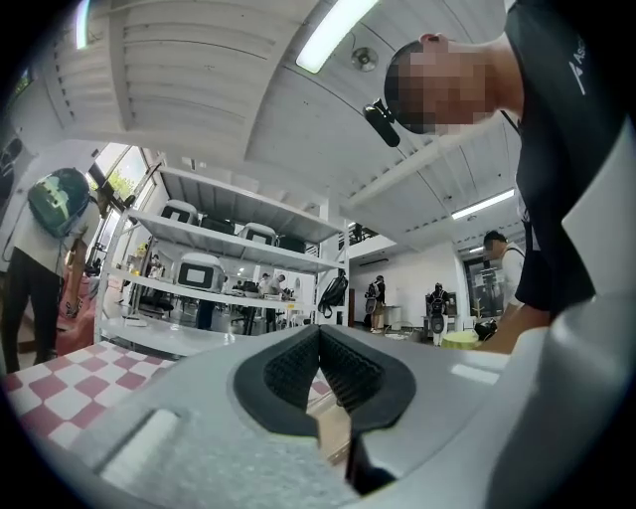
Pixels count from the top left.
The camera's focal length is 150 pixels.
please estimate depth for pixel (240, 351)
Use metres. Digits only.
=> 0.063
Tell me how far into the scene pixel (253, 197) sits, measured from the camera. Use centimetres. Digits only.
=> 102.5
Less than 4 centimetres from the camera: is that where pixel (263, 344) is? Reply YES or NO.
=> NO
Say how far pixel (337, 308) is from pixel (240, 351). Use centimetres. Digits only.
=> 128.1
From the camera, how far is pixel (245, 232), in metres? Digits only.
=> 1.090
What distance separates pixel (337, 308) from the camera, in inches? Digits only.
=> 49.2
